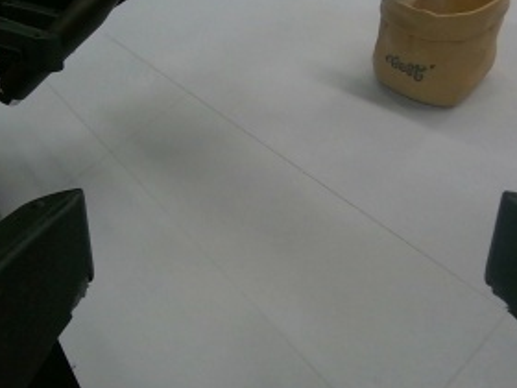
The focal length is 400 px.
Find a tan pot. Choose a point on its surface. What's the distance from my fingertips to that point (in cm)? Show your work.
Where the fingertips would meet: at (281, 213), depth ≈ 11.2 cm
Tan pot: at (434, 52), depth ≈ 26.0 cm
Ahead = object depth − fingertip depth = 26.0 − 11.2 = 14.8 cm
Right of the fingertips ≈ 11.2 cm
Down from the fingertips ≈ -9.4 cm
Distance = √(ahead² + right² + down²) = √(14.8² + 11.2² + (-9.4)²) = 20.8 cm
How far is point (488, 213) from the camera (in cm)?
23.9
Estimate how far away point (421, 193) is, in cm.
25.9
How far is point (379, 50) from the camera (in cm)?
30.0
